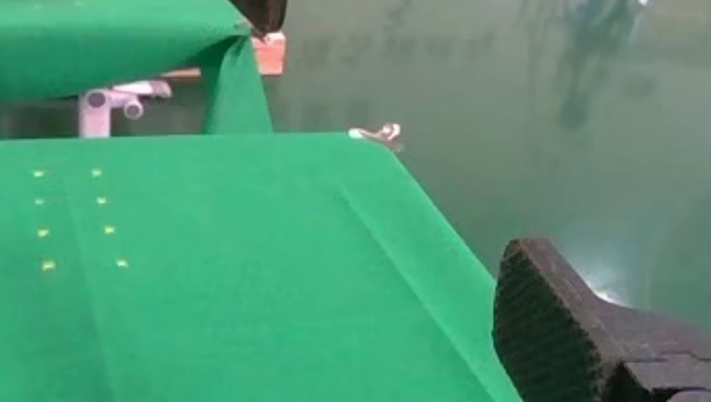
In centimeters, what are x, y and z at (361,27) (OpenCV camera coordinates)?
(0.7, -57.6, 310.1)

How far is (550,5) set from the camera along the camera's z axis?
3430 mm

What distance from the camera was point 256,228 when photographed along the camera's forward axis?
97.2 cm

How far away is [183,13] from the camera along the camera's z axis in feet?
5.085

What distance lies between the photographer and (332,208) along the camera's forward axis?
1.026 m

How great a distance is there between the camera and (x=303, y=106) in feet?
8.544

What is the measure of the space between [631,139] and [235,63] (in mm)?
1388

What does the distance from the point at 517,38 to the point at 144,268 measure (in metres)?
2.433

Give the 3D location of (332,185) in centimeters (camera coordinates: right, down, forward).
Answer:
(-3.1, -1.8, 106.6)

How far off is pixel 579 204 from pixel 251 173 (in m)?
1.398

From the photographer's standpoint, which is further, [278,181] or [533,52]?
[533,52]

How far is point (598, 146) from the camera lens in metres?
2.567

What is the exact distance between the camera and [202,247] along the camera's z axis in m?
0.931

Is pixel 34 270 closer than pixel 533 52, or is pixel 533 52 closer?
pixel 34 270

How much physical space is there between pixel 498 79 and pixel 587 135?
0.360 m

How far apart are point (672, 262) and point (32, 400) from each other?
1.721m

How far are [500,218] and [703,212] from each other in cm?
48.9

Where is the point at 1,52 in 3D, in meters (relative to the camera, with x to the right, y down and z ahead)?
(-0.593, -0.252, 1.443)

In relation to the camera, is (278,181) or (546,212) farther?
(546,212)

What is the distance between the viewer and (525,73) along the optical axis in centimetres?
291.4

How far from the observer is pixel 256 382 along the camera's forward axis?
0.775 metres
